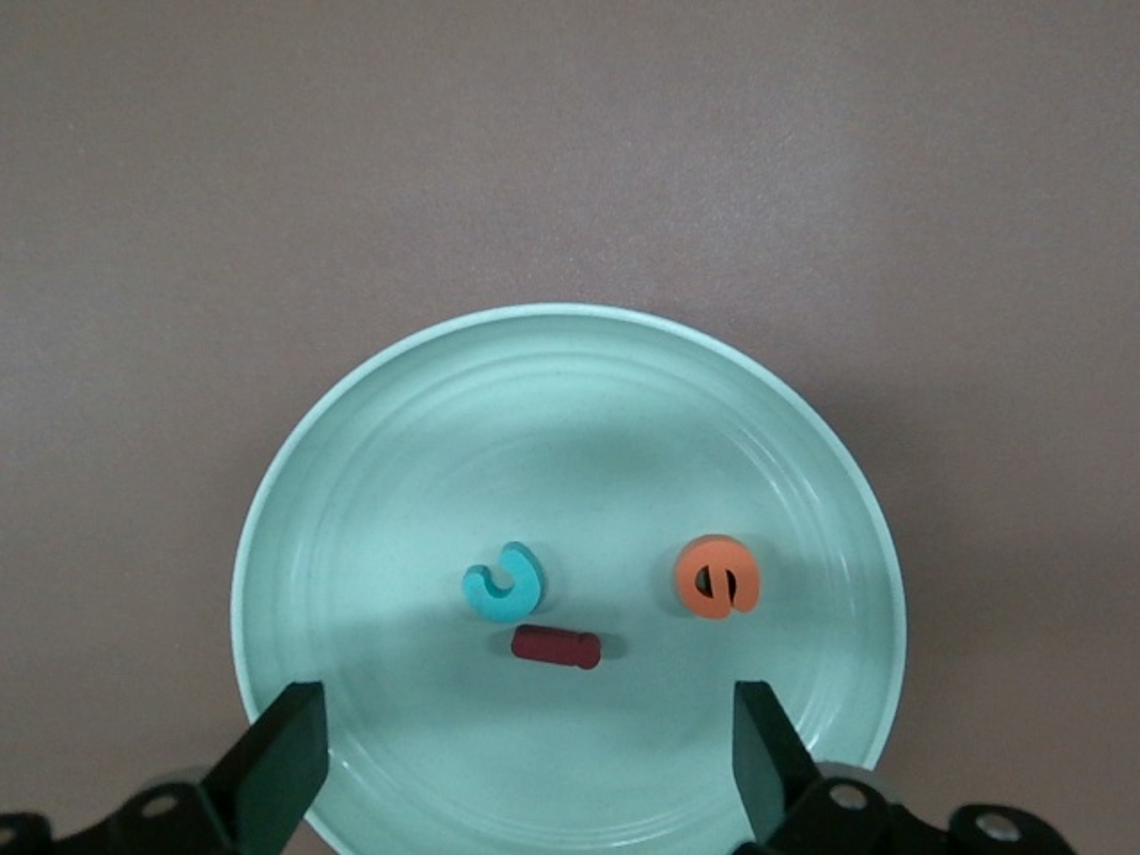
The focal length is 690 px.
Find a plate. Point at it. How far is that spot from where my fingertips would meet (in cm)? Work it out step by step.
Where the fingertips would meet: at (532, 696), depth ≈ 16.4 cm
Plate: at (599, 437), depth ≈ 21.4 cm
Forward = object depth - fingertip depth = 21.4 - 16.4 = 5.0 cm
Right of the fingertips ≈ 1.8 cm
Down from the fingertips ≈ -6.2 cm
Total distance = √(forward² + right² + down²) = √(5.0² + 1.8² + (-6.2)²) = 8.2 cm
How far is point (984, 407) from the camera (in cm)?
21.1
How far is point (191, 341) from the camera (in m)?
0.223
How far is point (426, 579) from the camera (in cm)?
22.4
